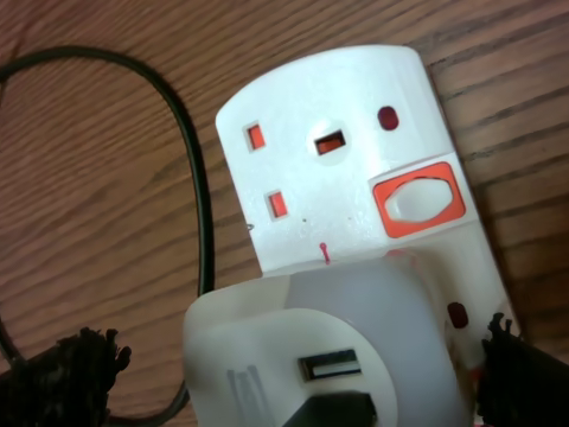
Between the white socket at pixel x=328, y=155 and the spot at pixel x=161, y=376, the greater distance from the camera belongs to the spot at pixel x=161, y=376.
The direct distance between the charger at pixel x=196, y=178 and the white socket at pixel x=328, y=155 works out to 70 millimeters.
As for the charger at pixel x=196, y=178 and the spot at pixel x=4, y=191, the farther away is the spot at pixel x=4, y=191.
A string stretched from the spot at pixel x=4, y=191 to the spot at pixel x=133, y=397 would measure 140 millimeters.
